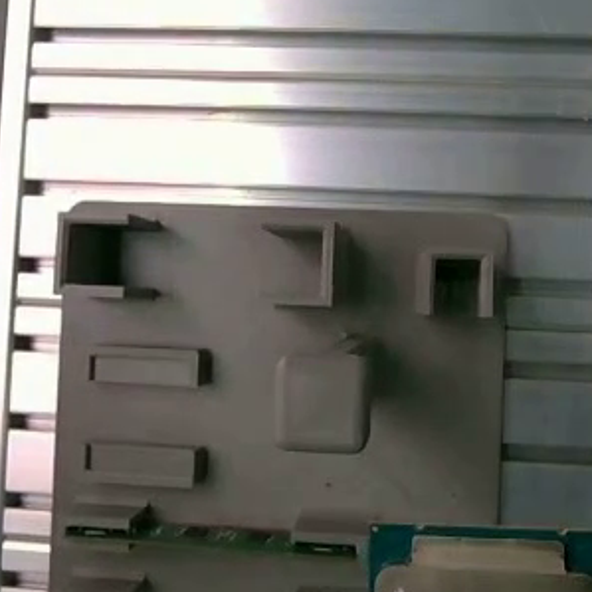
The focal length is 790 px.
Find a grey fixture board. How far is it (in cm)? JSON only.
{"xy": [280, 377], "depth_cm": 24.0}
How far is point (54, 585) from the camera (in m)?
0.380
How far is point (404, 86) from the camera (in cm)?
38.5
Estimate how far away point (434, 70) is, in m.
0.384
